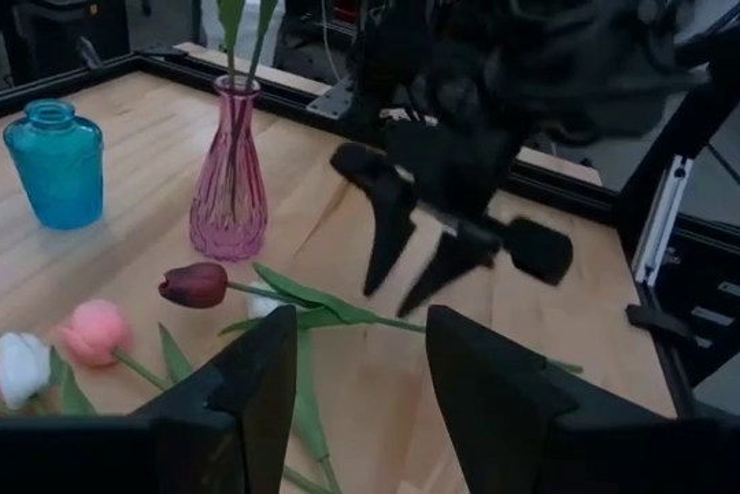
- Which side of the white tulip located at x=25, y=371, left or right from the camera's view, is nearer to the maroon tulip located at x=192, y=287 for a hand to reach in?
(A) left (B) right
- B
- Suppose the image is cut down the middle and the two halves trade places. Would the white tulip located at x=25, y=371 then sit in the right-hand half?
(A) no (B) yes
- B
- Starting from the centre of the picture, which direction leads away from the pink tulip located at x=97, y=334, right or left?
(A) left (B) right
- B
